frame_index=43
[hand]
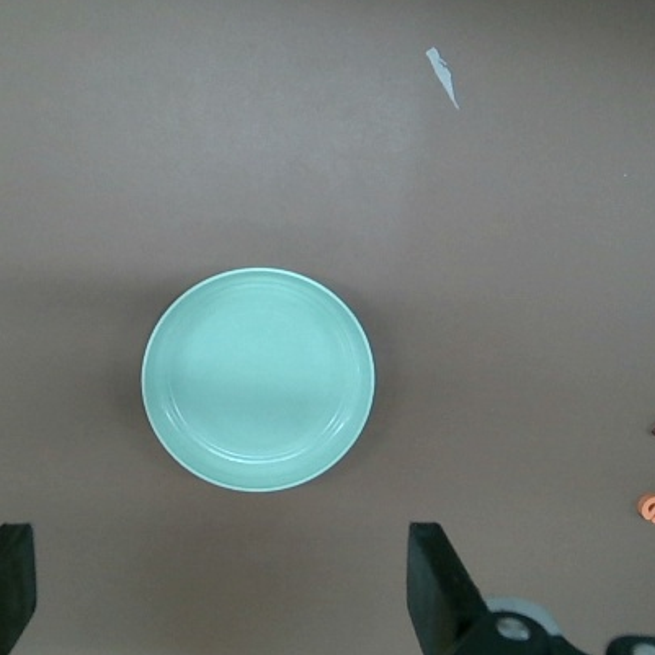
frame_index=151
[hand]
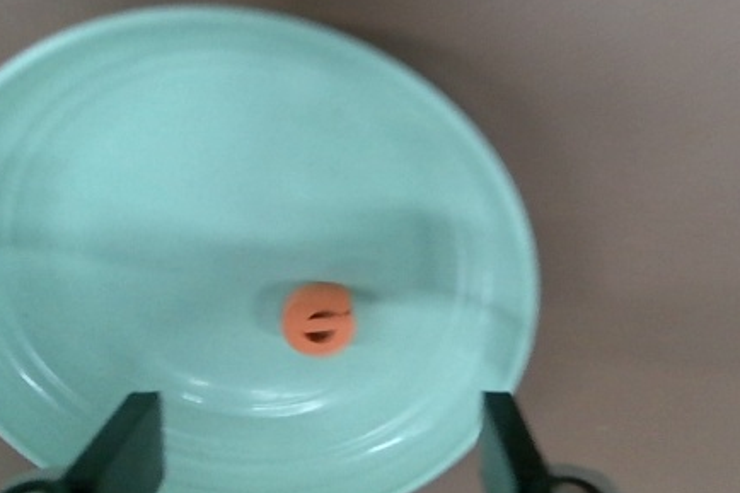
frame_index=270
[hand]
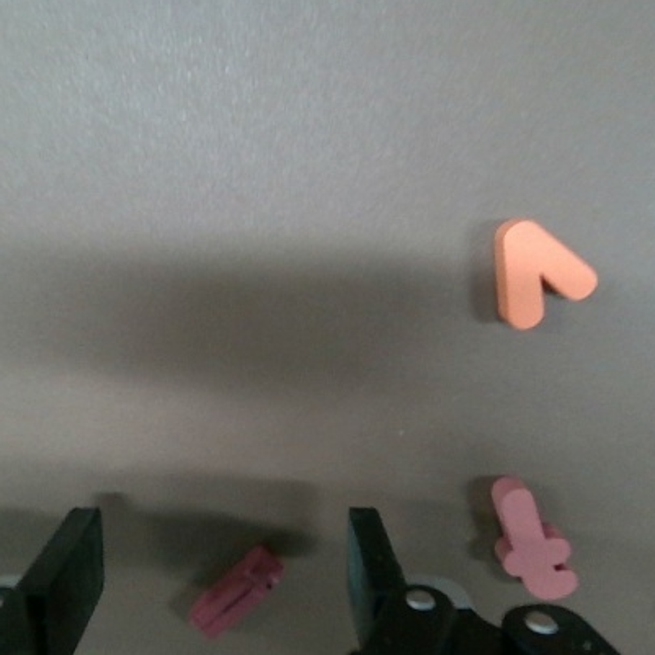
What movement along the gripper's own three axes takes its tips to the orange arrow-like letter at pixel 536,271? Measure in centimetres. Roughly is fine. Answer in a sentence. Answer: In the end effector's own frame, reaching the orange arrow-like letter at pixel 536,271 takes a move of 7 centimeters to the right, 7 centimeters up and 1 centimeter back.
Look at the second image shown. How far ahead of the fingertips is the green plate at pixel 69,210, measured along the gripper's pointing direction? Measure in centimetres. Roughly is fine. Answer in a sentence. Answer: The axial distance from the jaws to the green plate at pixel 69,210 is 5 centimeters.
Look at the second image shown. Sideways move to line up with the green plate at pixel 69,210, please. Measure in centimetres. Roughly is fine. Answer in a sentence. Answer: With respect to the gripper tips, the lateral displacement of the green plate at pixel 69,210 is 9 centimeters to the left.
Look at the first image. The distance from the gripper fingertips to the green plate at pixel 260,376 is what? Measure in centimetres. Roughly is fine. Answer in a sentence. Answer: From the end effector fingertips to the green plate at pixel 260,376 it is 39 centimeters.
